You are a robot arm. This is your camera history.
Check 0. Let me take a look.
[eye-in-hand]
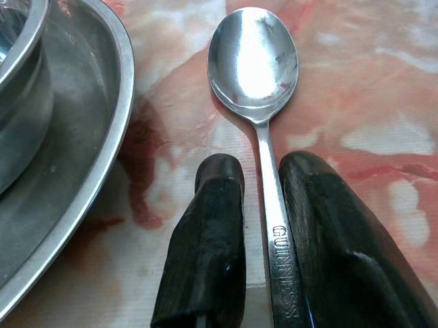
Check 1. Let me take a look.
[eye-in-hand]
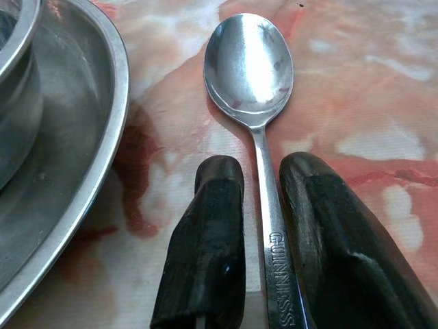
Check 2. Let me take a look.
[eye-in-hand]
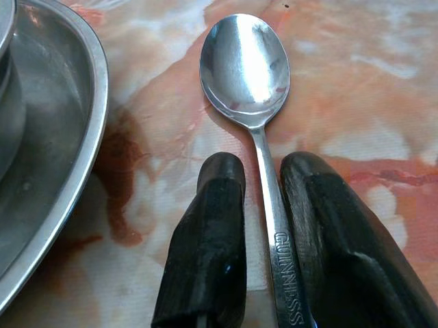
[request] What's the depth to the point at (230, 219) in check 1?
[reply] About 2.6 inches from the camera.
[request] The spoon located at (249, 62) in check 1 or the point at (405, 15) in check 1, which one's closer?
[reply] The spoon located at (249, 62) in check 1 is closer to the camera.
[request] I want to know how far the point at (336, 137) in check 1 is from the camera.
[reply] Close to 4.6 inches.
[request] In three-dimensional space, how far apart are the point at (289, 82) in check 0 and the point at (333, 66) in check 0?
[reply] Looks like 1.2 inches.
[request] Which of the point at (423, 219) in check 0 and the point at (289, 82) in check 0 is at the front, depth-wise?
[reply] Should be the point at (423, 219) in check 0.
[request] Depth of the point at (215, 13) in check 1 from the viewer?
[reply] I'd say 6.1 inches.
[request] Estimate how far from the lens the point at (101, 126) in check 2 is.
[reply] 3.8 inches, roughly.
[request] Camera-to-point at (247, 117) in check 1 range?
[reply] The point at (247, 117) in check 1 sits about 4.6 inches away.
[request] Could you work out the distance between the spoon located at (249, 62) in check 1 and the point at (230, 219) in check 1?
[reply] I get 3.4 inches.
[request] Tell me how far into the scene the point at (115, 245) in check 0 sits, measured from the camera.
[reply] It's about 3.7 inches away.
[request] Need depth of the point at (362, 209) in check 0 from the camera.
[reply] 2.4 inches.
